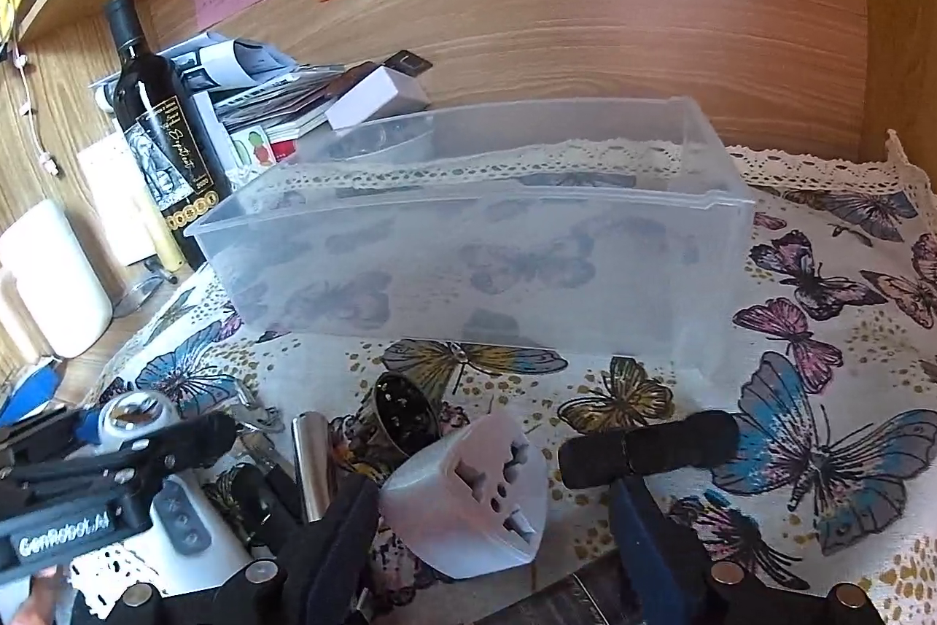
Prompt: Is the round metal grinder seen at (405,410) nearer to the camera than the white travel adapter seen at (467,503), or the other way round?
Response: The white travel adapter.

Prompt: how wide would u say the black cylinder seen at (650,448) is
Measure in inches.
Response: About 0.6 in.

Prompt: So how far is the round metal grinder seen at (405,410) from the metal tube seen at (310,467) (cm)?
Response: About 4.0 cm.

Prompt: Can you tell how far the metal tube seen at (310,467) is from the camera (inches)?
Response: About 5.8 in.

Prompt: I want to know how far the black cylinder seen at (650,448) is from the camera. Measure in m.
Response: About 0.130 m.

